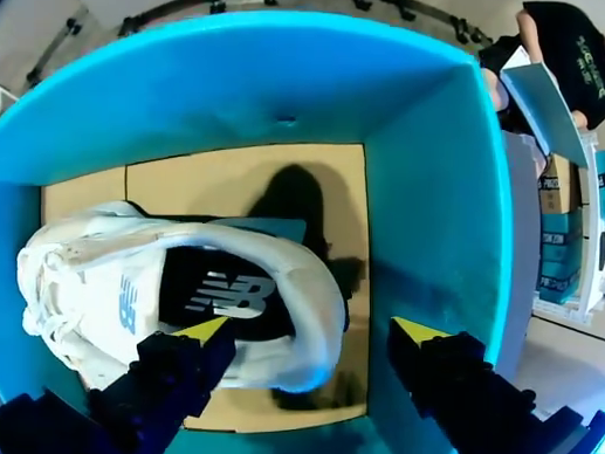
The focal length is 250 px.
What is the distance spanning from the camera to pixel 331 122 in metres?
0.150

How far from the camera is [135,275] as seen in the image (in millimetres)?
92

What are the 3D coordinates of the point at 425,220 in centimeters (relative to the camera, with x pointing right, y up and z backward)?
(6.8, 0.4, -12.4)

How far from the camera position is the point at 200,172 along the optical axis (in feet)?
0.602

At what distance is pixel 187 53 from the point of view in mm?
65

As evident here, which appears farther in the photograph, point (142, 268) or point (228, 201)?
point (228, 201)

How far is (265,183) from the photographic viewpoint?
19.1 centimetres

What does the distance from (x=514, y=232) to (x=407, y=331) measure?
0.290 meters

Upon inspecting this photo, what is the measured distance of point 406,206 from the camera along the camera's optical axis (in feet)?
0.469

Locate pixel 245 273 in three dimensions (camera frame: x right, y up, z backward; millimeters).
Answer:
(-36, -29, -149)

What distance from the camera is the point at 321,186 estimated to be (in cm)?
19.7

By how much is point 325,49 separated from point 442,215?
0.305 feet

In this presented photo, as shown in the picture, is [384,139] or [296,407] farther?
[296,407]

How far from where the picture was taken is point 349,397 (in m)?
0.208

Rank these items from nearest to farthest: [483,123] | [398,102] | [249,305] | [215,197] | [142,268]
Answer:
[483,123] → [142,268] → [398,102] → [249,305] → [215,197]

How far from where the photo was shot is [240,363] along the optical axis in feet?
0.364

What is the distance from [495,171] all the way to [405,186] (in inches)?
2.83

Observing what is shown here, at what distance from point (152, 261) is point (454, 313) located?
0.144 meters

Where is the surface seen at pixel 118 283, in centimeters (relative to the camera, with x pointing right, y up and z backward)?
(-8.8, -2.6, -9.1)

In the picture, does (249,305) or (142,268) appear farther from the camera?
(249,305)

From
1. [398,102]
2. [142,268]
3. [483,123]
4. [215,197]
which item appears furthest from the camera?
[215,197]

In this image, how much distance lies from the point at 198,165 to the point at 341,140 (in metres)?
0.118

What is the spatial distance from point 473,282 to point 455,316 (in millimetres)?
22
